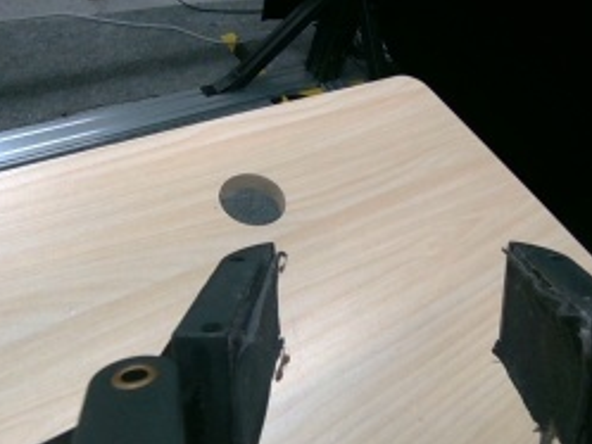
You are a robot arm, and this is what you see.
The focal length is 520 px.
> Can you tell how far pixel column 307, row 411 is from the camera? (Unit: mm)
302mm
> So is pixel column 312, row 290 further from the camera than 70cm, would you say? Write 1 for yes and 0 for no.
0
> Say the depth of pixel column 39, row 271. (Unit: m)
0.32m
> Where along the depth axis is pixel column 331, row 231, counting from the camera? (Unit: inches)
15in
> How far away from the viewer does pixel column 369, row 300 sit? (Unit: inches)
14in
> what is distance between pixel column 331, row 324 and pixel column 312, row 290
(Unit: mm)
27mm
